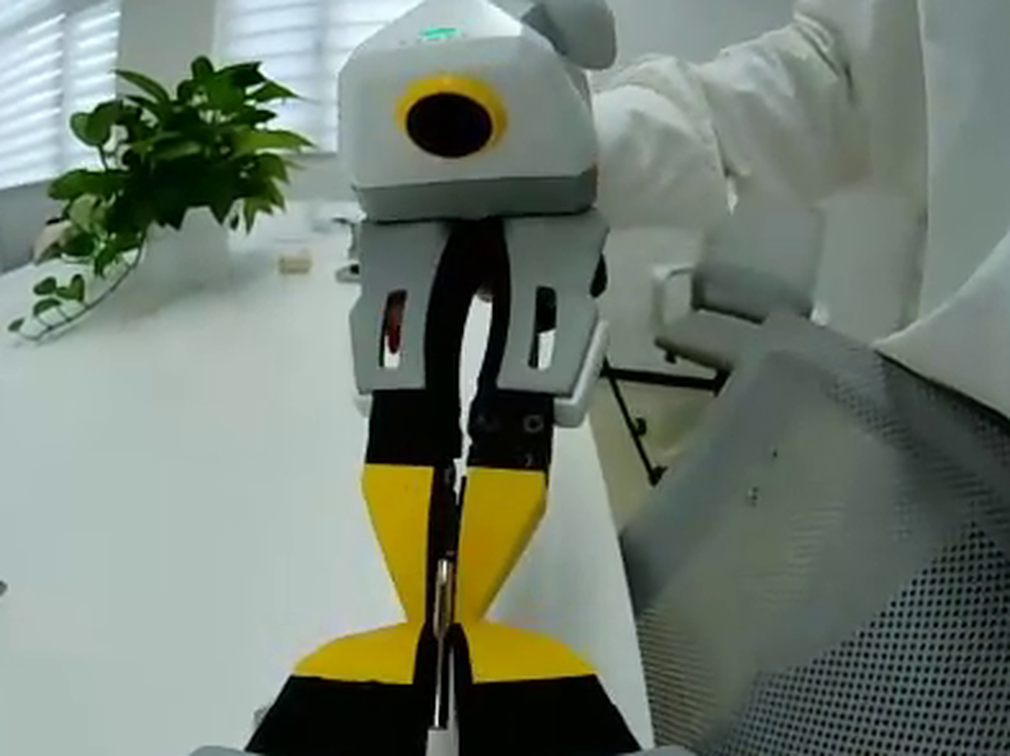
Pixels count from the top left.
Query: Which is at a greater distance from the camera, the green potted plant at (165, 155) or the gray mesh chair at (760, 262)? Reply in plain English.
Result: It would be the gray mesh chair.
